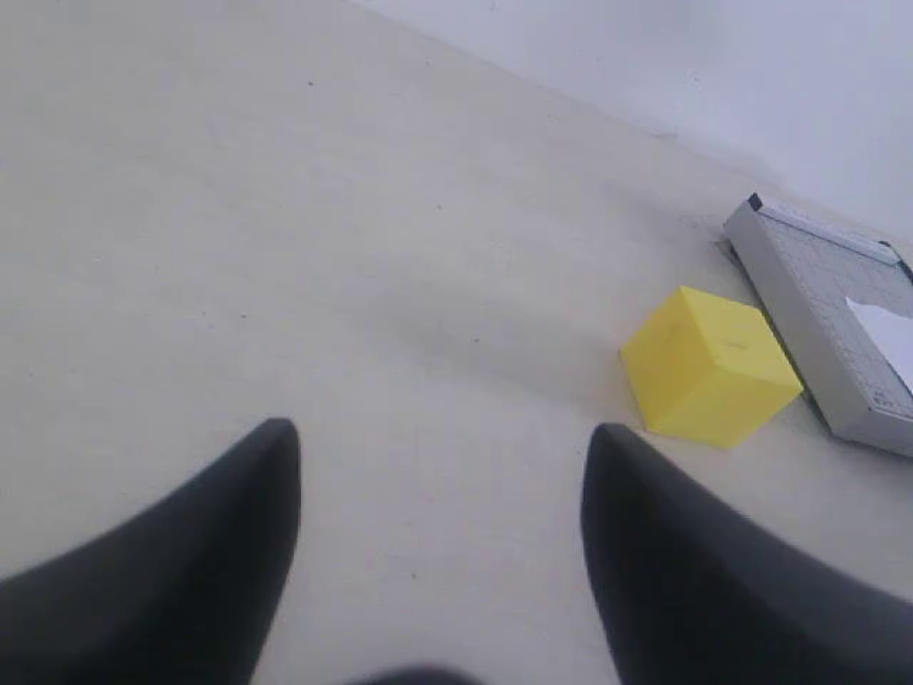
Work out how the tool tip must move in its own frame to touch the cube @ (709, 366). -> 138 millimetres to the right; 80 millimetres down; 215 millimetres forward
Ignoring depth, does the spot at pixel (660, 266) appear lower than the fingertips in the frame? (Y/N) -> N
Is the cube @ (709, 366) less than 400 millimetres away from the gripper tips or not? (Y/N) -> Y
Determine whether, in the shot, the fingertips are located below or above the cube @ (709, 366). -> below
